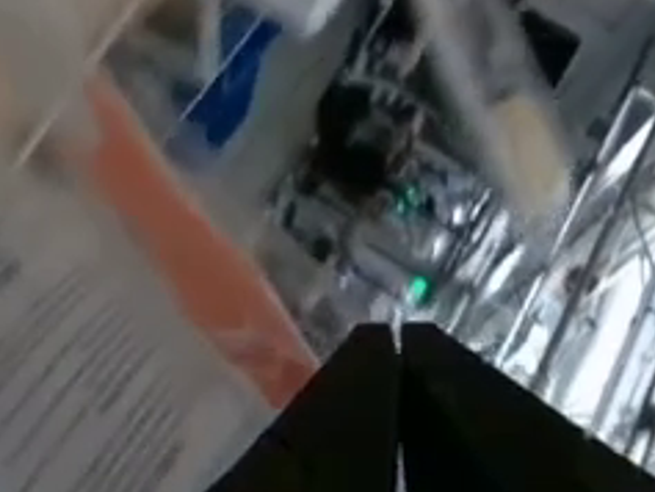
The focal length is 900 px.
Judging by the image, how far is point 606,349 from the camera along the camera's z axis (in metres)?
4.645

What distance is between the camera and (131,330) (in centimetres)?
18.8

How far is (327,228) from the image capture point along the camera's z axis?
5090 mm

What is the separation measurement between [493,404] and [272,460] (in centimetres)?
2.2

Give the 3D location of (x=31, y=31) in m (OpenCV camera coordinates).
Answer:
(-0.096, -0.070, 0.285)

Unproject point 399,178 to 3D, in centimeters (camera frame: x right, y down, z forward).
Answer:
(38.9, -37.4, 491.0)

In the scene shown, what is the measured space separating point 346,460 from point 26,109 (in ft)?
0.916

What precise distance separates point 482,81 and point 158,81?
185 millimetres

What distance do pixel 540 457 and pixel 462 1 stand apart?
0.554ft

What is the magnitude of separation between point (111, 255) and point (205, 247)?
35mm

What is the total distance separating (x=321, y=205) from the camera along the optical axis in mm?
5071

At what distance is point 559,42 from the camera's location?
489.9cm

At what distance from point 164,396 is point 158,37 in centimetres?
22.5

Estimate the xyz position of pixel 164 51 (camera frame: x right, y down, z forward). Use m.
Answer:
(-0.069, -0.082, 0.370)

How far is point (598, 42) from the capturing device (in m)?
4.990

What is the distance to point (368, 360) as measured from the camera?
9.2 cm

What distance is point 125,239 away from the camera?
0.220 m

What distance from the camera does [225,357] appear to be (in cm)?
19.7
